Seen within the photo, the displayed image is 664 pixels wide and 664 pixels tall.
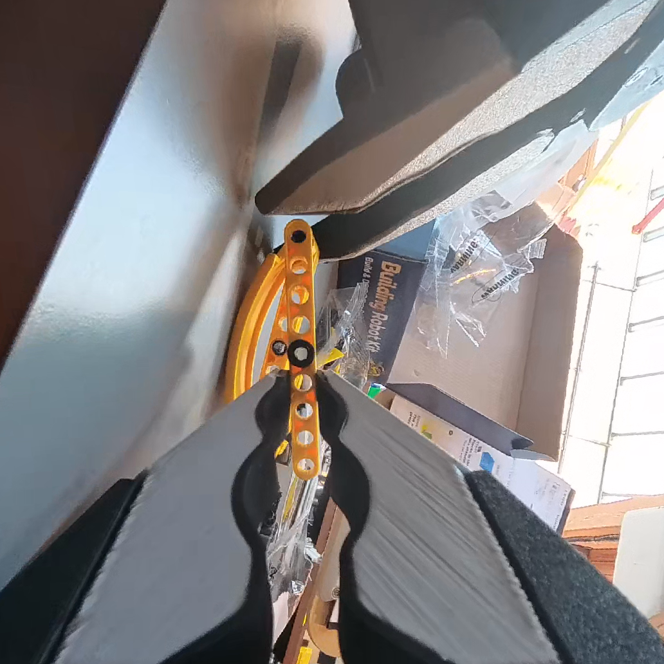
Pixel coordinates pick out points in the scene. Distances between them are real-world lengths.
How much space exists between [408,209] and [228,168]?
74mm

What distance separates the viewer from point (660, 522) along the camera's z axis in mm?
2985

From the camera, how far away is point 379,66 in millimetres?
141

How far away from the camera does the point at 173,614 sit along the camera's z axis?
0.208 feet

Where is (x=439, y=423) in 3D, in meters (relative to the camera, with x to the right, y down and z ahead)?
(0.137, 0.126, 0.666)

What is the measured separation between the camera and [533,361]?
709mm

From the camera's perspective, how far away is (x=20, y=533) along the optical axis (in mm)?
69

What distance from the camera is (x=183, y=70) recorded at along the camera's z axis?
0.093 m

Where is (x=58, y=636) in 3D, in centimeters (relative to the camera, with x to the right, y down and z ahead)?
(-3.6, 4.0, 5.9)

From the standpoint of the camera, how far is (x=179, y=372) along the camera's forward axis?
120 millimetres

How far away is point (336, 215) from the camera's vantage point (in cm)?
17.9

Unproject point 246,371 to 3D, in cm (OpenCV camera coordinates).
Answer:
(-2.6, 1.3, 15.4)

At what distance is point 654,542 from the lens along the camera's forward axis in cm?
295.7
